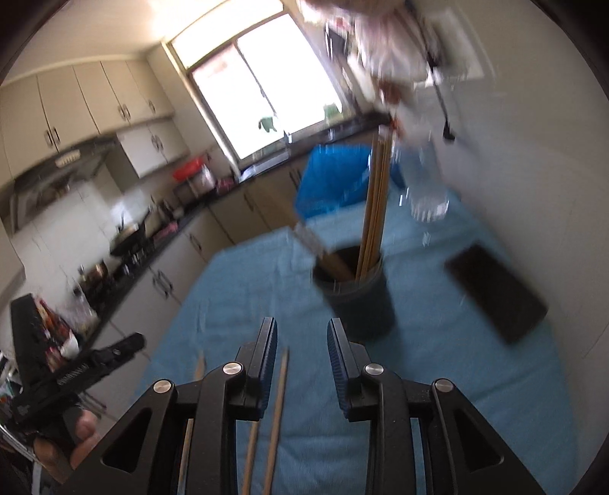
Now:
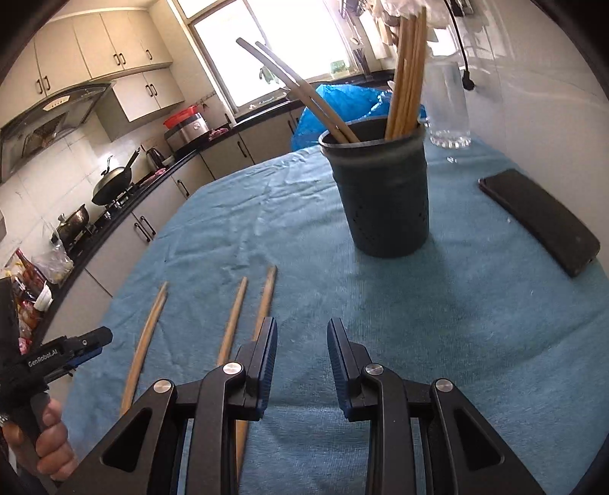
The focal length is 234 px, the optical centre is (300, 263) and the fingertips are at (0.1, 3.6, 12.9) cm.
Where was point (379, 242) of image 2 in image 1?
[356, 334]
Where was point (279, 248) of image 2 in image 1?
[289, 331]
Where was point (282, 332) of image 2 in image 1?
[293, 394]
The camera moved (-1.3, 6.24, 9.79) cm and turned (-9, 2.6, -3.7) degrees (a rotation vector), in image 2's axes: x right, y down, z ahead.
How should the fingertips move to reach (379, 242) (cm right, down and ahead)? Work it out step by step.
Match in image 1: (356, 334)
Lens distortion: too large to triangulate
Estimated depth ≈ 17.9 cm
Right of the camera ≈ 6.4 cm
Down from the camera ≈ -1.6 cm
From the fingertips = (right, down, depth) - fingertips = (6.4, -1.6, 17.9) - (0.1, 3.6, 12.9) = (6.3, -5.2, 5.0) cm
Is that point where the fingertips would close? no
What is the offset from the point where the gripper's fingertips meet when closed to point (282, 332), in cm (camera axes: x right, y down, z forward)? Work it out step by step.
Match in image 1: (293, 394)
Lens distortion: too large to triangulate
Estimated depth ≈ 17.3 cm
Right of the camera ≈ -1.3 cm
Down from the camera ≈ 5.3 cm
From the fingertips = (right, down, depth) - fingertips = (-1.3, 5.3, 17.3) - (0.1, 3.6, 12.9) = (-1.4, 1.7, 4.4) cm
Is that point where the fingertips would close? no
